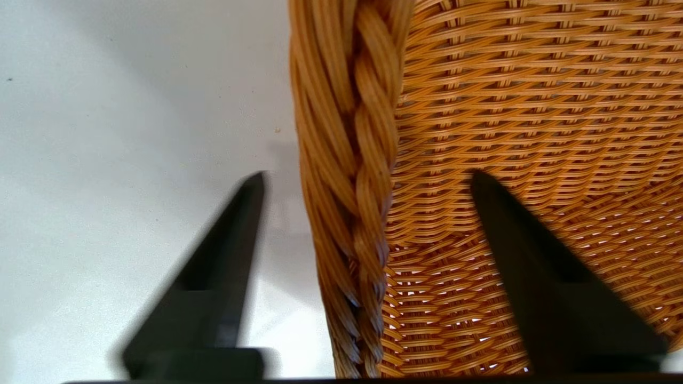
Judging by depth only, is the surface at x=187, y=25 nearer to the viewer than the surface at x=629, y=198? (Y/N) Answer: Y.
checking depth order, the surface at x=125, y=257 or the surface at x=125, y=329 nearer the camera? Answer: It looks like the surface at x=125, y=257 is nearer.
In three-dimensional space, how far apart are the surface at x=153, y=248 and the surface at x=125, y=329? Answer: I'd say 6.0 cm.
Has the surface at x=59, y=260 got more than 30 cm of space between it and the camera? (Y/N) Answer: N.
